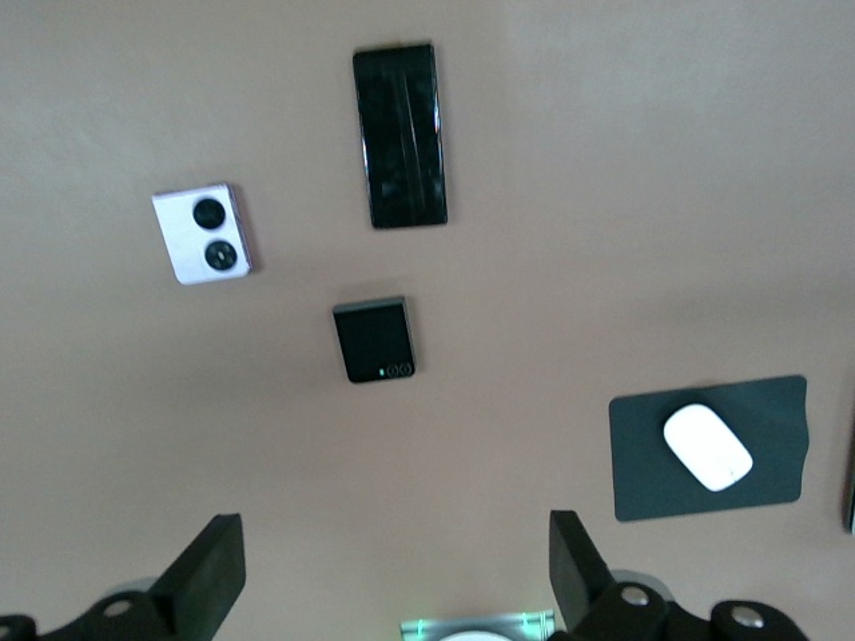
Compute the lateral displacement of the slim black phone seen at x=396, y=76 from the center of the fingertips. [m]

0.021 to the left

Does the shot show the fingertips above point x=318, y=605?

yes

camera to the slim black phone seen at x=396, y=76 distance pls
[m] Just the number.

0.445

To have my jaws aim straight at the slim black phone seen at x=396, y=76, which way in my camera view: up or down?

up

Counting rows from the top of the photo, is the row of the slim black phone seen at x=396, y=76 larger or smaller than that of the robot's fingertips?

smaller

